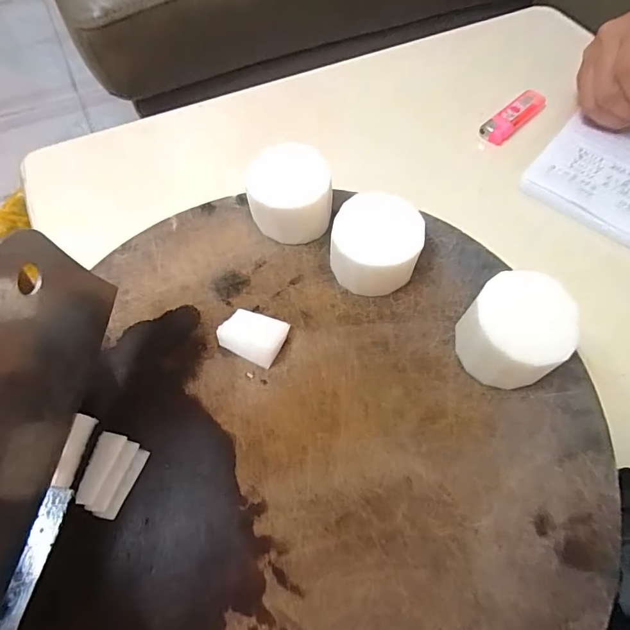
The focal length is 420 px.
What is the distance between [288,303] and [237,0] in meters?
0.69

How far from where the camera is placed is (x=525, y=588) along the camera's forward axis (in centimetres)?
18.1

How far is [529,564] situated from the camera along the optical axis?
0.18 meters

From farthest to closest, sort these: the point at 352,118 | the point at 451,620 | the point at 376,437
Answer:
the point at 352,118, the point at 376,437, the point at 451,620

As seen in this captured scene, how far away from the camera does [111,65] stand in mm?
673

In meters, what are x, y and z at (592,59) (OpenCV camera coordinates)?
(0.230, -0.212, 0.350)

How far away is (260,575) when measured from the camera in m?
0.18

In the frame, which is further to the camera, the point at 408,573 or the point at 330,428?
the point at 330,428

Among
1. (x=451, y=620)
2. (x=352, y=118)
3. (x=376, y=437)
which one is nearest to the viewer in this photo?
(x=451, y=620)

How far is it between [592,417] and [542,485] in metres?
0.05

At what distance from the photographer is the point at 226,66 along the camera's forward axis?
2.294 ft

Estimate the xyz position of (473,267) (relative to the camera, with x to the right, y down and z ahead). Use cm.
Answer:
(9.8, -2.9, 26.1)

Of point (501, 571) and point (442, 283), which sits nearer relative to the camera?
point (501, 571)

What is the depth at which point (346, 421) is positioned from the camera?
0.22 metres

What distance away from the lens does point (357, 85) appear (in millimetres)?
463

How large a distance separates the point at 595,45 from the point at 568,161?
9.5 centimetres

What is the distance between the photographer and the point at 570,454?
20.8cm

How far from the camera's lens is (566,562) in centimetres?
18.6

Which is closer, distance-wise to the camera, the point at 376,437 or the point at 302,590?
the point at 302,590

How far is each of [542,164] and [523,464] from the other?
260 mm

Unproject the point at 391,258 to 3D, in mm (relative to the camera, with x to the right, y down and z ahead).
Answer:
(41, -30, 226)

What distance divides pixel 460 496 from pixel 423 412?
42 millimetres

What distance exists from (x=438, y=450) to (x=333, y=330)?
8.4 centimetres
